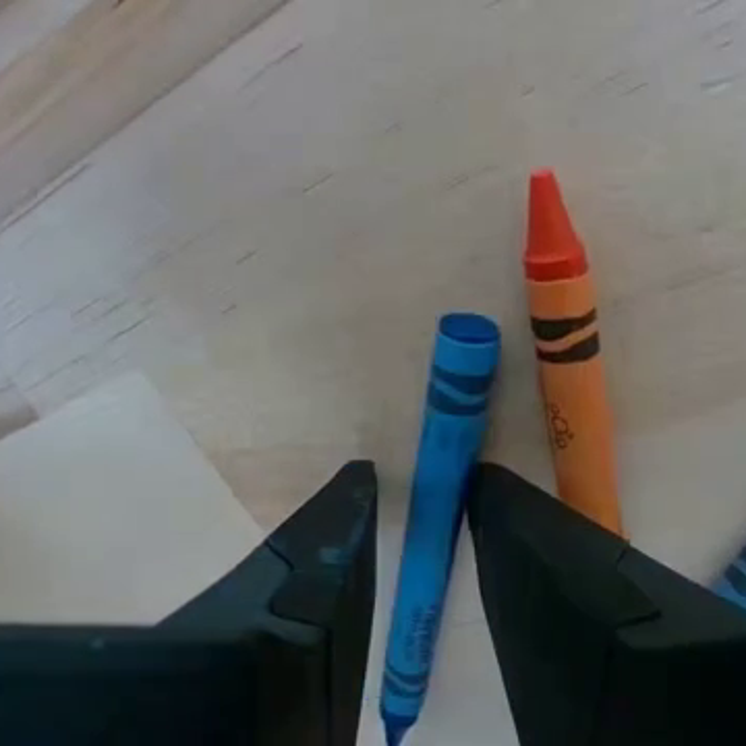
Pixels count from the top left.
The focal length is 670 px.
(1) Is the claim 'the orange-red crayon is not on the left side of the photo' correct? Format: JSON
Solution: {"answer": "yes"}
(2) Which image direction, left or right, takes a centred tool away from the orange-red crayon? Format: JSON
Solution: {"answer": "left"}
